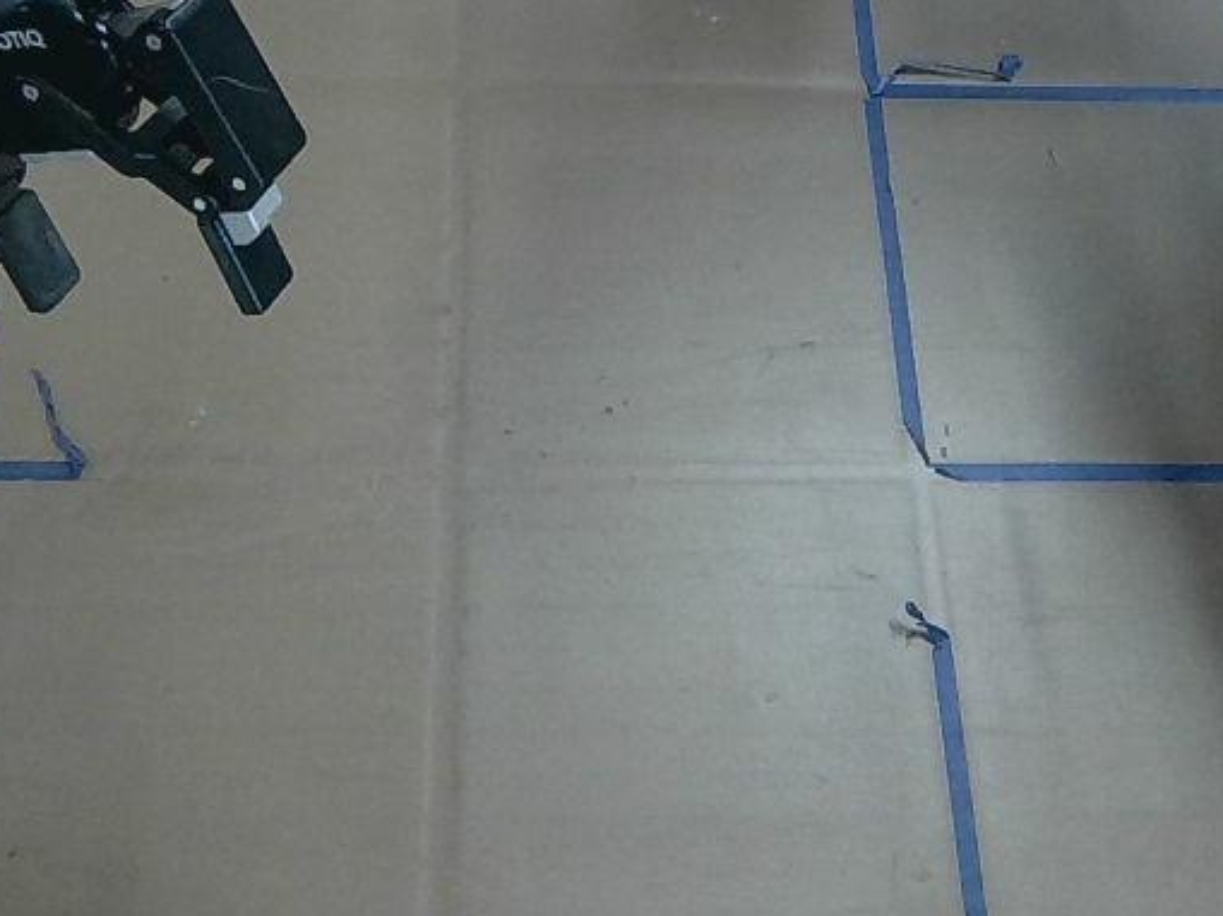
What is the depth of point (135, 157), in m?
0.488
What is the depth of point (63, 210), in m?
0.916
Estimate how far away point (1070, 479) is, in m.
0.869
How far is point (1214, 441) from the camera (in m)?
0.880
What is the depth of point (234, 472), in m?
0.846
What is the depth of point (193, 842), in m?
0.762
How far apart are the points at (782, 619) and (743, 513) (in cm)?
5.6
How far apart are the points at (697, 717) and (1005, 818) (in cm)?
15.0
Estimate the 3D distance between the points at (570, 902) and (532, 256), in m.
0.332
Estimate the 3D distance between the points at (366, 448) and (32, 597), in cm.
17.6
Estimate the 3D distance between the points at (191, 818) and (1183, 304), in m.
0.582
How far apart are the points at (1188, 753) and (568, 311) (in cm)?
37.5
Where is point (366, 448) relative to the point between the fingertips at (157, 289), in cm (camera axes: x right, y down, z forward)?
2.8, 9.4, 30.9
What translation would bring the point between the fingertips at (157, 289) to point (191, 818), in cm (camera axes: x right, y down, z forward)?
-4.0, 25.0, 21.6
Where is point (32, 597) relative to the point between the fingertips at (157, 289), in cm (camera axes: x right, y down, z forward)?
-12.9, 16.0, 26.4
